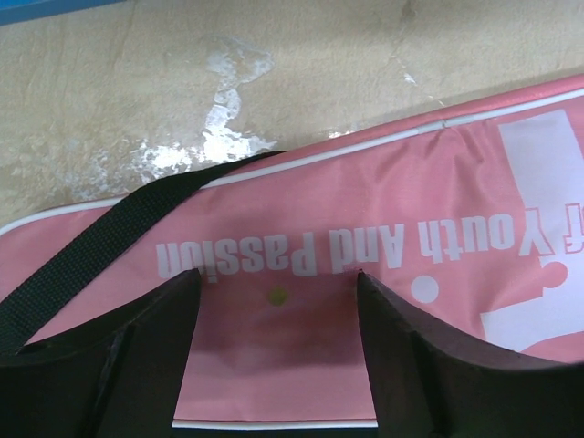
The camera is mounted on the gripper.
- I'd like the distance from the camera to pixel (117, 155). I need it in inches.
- 6.7in
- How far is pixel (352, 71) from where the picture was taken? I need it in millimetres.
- 163mm
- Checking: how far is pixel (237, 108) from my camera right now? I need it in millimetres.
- 166mm
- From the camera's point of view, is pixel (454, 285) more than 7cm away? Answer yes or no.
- Yes
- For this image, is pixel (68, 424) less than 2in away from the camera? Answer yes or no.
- No
